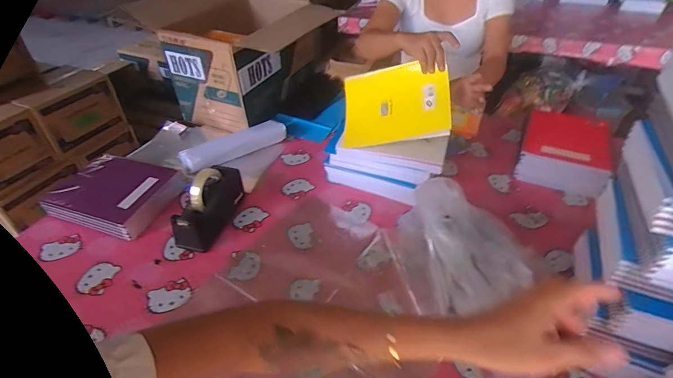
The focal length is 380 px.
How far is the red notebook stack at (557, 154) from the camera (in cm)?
103.0
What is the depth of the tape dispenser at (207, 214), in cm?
86.9
